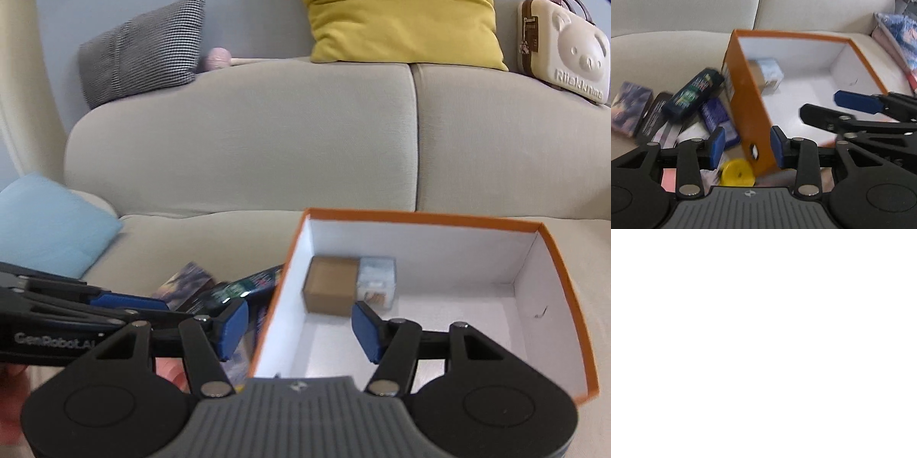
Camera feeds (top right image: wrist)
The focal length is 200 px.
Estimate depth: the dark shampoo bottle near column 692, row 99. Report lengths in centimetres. ~28.1cm
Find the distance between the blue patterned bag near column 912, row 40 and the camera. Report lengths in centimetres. ~61.9cm
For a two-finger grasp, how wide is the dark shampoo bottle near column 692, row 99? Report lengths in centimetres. ~3.7cm
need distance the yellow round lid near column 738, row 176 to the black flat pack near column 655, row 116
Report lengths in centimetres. ~14.5cm
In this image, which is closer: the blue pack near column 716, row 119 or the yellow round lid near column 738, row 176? the yellow round lid
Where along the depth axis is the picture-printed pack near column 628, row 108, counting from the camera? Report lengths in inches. ~10.2in
